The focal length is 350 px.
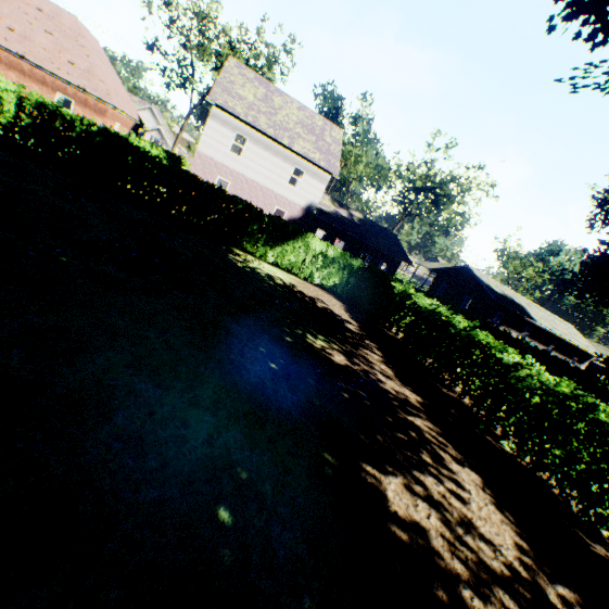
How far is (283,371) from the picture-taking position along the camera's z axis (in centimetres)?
691

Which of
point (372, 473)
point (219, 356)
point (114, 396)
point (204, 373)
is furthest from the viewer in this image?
point (219, 356)

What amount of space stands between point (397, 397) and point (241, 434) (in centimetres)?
522

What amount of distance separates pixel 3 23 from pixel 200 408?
31.9 metres

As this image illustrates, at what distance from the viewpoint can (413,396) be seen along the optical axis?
9262mm

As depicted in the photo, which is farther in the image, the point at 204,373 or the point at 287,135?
the point at 287,135

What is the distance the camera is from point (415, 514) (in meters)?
4.68

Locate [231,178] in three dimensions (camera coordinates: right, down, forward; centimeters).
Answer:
(-571, -984, 2780)

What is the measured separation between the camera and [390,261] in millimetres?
33272

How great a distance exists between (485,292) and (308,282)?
2814 cm

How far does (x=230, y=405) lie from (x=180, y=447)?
1226 mm

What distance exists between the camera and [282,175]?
28.5 m

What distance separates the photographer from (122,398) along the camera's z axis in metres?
4.13

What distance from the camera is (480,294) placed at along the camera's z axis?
127 feet

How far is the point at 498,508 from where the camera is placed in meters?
5.89

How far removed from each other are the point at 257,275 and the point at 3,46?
23.6m

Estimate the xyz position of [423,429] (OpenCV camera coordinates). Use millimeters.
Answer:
(2648, 2774, 7560)

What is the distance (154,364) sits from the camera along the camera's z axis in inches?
201

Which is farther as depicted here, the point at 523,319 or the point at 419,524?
the point at 523,319

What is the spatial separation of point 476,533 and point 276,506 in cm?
328

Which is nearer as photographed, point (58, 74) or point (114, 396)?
point (114, 396)

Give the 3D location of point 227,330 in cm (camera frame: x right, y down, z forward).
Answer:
(-166, 57, 749)

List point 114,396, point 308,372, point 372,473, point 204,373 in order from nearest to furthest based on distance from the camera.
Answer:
point 114,396 < point 372,473 < point 204,373 < point 308,372
